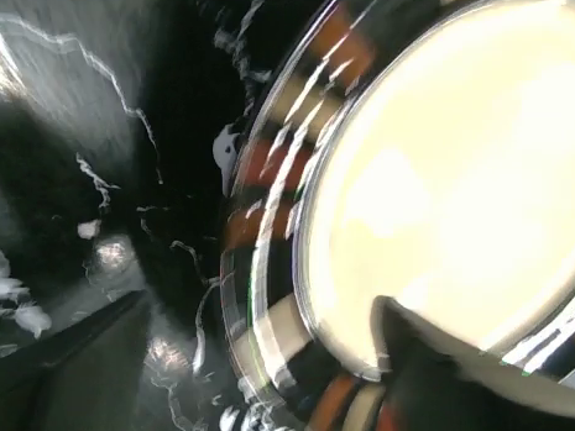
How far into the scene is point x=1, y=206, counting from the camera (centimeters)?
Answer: 13.0
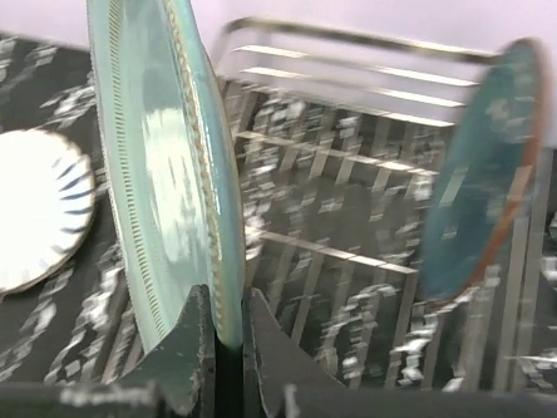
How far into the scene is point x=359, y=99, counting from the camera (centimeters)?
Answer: 56.8
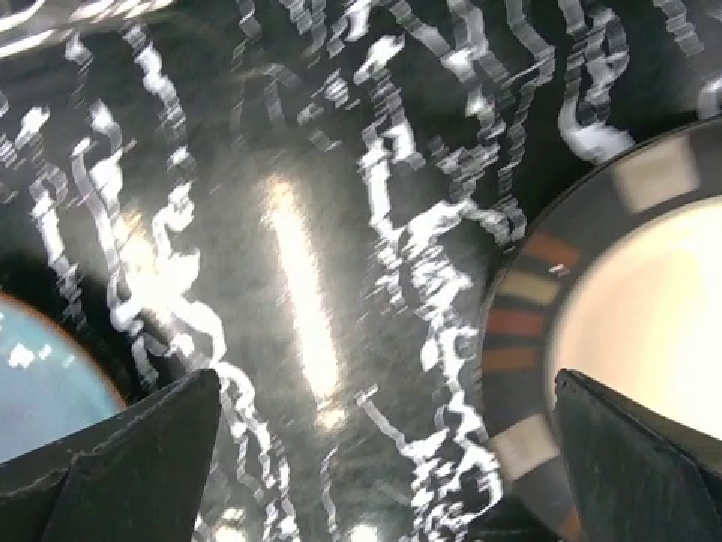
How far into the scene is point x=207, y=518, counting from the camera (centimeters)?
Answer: 36.8
